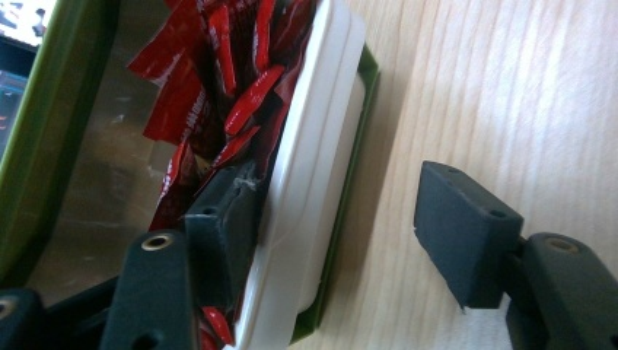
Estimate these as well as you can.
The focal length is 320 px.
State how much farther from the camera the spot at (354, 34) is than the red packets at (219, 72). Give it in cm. 2.1 cm
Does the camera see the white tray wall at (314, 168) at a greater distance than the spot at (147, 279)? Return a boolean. True
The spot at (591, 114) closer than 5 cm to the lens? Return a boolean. False
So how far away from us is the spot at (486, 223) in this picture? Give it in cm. 6.8 cm
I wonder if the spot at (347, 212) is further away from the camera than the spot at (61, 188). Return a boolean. True
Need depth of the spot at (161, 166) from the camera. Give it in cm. 12.2 cm
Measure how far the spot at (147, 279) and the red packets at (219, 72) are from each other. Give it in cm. 5.9 cm
